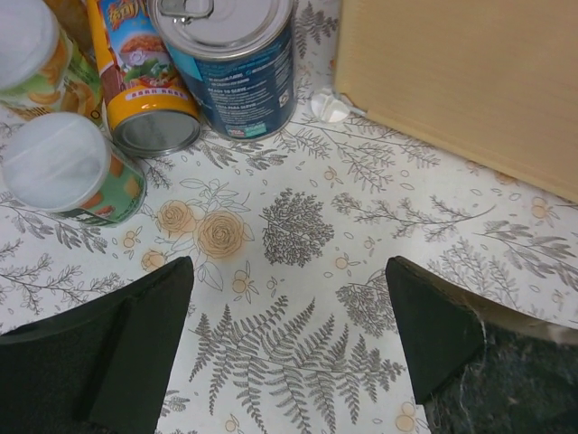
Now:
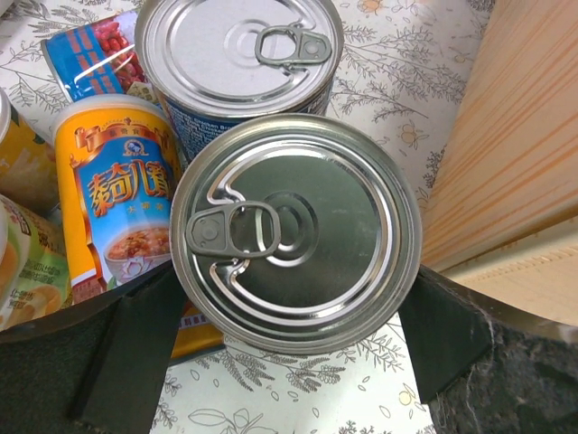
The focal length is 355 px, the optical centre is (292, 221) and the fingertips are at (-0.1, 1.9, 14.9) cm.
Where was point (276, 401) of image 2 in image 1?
[238, 175]
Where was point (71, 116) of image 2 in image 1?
out of view
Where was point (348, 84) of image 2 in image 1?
out of view
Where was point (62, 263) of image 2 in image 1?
[94, 74]
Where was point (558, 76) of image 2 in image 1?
out of view
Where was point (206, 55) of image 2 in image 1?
out of view
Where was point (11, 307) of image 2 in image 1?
[64, 88]
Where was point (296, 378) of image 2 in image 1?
[253, 161]
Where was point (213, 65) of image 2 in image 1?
out of view
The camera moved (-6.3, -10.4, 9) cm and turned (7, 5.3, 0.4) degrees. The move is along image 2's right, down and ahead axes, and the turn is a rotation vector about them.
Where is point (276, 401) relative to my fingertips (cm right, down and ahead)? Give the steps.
Match in image 1: (238, 175)
Lens distortion: small
With the camera's turn undone = (238, 175) rotated by (-7, -5.3, -0.4) degrees = (204, 219)
Parallax in y = 219 - 401 = -182 px
Pixels from centre = 219 - 221 = -2 px
Depth = (focal length * move down - pixels from centre * move ahead) / parallax = (355 * (-10.4) - (-2) * 9) / (-182) = (-3692 - (-18)) / (-182) = -3674 / (-182) = 20.2 cm
Right of the camera ~ -0.9 cm
Down from the camera ~ 10.4 cm
From the fingertips = (right, down, depth) - fingertips = (-0.9, 10.4, 20.2) - (-0.1, 1.9, 14.9) = (-0.8, 8.5, 5.3) cm
Between the fingers? no
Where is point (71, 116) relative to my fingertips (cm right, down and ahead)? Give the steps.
Match in image 1: out of view, so can't triangulate
Depth by eye ~ 18.1 cm
Right of the camera = (x - centre x) * depth / focal length = (71 - 292) * 18.1 / 355 = -11.3 cm
Down from the camera = (y - centre y) * depth / focal length = (116 - 221) * 18.1 / 355 = -5.4 cm
From the fingertips = (right, down, depth) - fingertips = (-11.3, -5.4, 18.1) - (-0.1, 1.9, 14.9) = (-11.2, -7.3, 3.2) cm
Between the fingers? no
